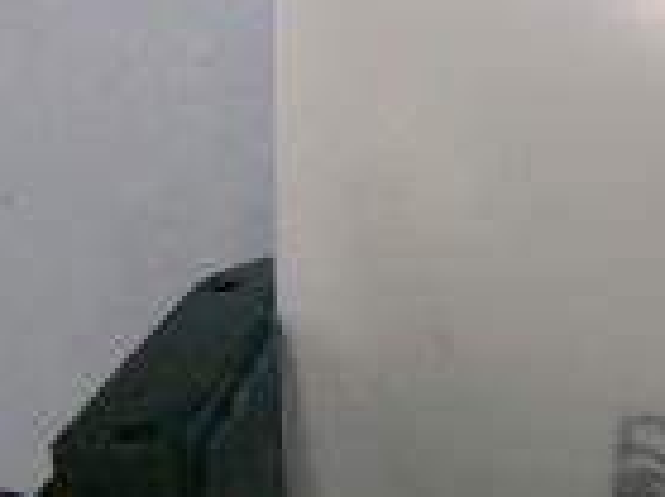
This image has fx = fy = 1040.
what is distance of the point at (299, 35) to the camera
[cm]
about 9 centimeters
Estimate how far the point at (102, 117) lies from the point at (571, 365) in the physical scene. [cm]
about 11 centimeters
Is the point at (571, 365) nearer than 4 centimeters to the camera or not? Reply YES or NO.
NO
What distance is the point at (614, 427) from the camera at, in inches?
about 3 inches
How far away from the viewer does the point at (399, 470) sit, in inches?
about 3 inches
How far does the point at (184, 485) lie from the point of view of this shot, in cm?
about 7 centimeters
